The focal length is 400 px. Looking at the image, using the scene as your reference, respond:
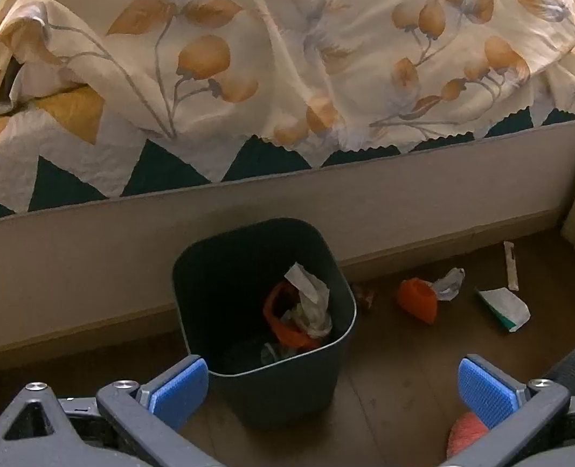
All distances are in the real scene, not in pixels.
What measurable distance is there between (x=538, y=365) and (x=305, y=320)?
496 mm

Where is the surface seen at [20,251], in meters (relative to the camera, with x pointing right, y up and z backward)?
(-0.416, -0.019, -0.522)

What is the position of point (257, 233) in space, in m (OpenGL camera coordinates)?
(-0.042, 0.000, -0.575)

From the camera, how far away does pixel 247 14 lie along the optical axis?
1.261 feet

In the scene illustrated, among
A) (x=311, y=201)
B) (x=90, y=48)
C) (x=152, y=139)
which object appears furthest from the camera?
(x=311, y=201)

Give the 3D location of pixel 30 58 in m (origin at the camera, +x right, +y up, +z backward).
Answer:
(-0.292, 0.199, -0.351)

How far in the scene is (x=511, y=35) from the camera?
46.5 centimetres

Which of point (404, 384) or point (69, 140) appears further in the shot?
point (404, 384)

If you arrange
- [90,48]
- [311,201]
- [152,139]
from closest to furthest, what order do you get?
[90,48] < [152,139] < [311,201]

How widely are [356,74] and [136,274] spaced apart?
46.3 centimetres

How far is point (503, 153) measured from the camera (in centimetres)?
66.5

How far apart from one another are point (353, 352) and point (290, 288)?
19.5cm

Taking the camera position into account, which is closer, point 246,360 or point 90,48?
point 90,48

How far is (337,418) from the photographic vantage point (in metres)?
0.64

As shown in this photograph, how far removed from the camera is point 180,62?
0.40 metres

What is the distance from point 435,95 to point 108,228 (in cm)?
49.2

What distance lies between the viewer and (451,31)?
45.2 centimetres

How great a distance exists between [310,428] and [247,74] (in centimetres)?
55.9

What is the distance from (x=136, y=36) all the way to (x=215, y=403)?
0.59 metres

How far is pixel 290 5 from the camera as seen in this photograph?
38.5cm

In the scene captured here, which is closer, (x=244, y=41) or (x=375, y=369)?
(x=244, y=41)

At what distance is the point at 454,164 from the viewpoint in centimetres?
65.8

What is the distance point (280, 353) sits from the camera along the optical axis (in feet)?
2.18
